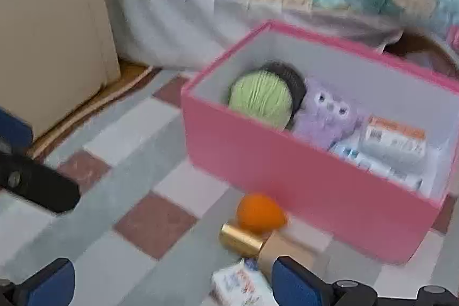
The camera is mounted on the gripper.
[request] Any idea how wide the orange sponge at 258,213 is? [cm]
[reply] 5.3 cm.
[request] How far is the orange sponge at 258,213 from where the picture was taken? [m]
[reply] 0.385 m.
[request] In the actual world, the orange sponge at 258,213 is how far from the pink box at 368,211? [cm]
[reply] 10.8 cm.
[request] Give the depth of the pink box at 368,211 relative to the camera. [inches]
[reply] 13.1 in.
